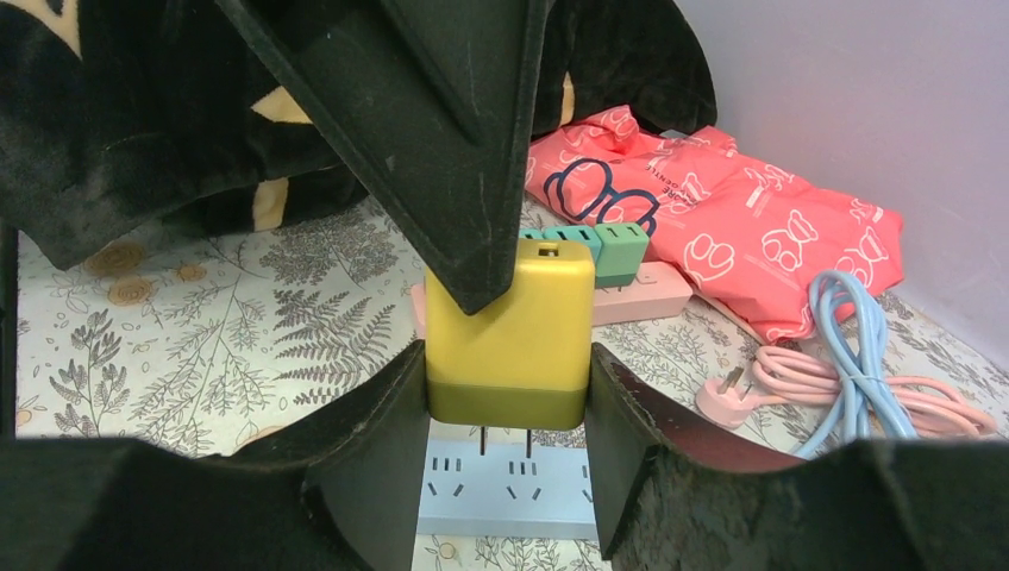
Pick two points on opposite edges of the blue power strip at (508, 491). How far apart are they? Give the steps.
Actual span ~ 4.7 cm
Endpoints: (507, 535), (511, 445)
Span in the image = sqrt((511 - 507)**2 + (535 - 445)**2) = 90 px
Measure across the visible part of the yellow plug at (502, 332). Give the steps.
Actual span ~ 3.9 cm
Endpoints: (427, 330), (591, 336)
Span in the image = sqrt((591 - 427)**2 + (336 - 330)**2) = 164 px
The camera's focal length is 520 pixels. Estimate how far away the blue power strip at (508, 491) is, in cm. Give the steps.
Depth = focal length * actual span / span in the image = 520 * 4.7 / 90 = 27.2 cm
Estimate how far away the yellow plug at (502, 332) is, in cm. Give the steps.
Depth = focal length * actual span / span in the image = 520 * 3.9 / 164 = 12.4 cm
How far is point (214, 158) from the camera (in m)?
0.333
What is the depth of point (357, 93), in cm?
9.8
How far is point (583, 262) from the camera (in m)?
0.119
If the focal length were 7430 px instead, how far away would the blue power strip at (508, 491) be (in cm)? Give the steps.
Depth = focal length * actual span / span in the image = 7430 * 4.7 / 90 = 388.0 cm
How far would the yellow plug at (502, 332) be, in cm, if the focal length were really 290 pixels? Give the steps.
Depth = focal length * actual span / span in the image = 290 * 3.9 / 164 = 6.9 cm
